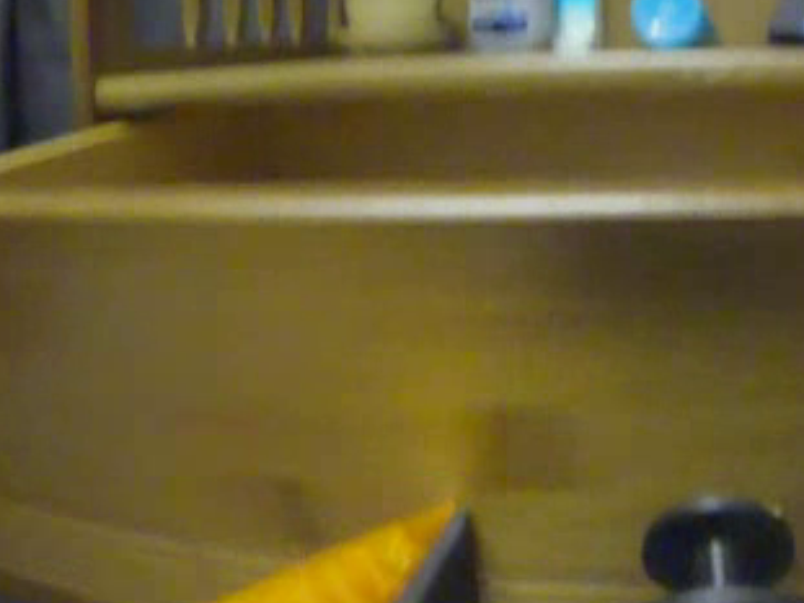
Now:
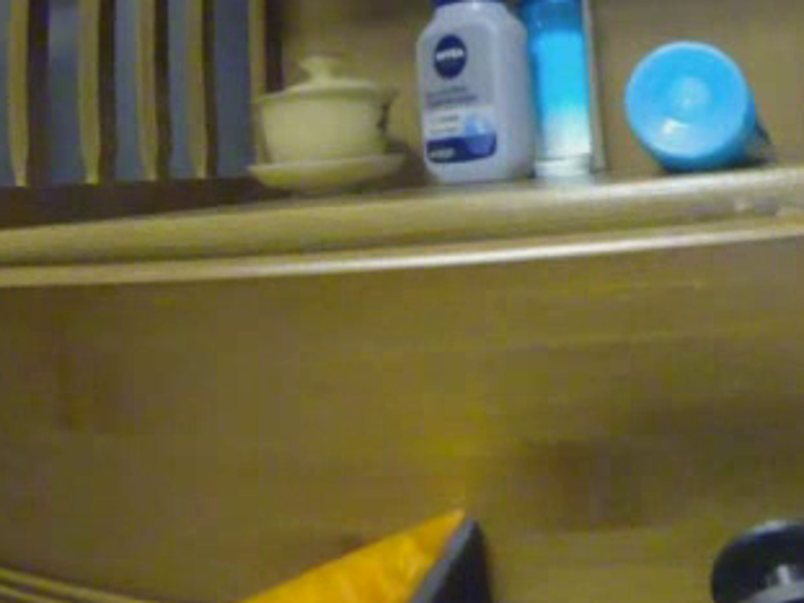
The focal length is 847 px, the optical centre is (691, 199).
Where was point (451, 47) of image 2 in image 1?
out of view
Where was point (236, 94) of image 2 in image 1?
out of view
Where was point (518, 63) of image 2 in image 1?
out of view
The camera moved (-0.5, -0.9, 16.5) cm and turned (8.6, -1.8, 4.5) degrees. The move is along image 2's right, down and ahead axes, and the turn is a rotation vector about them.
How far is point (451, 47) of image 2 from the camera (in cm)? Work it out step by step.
Same point in image 1: out of view, so can't triangulate
Depth by eye ~ 42.7 cm
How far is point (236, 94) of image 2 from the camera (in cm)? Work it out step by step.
Same point in image 1: out of view, so can't triangulate
Depth by eye ~ 46.2 cm
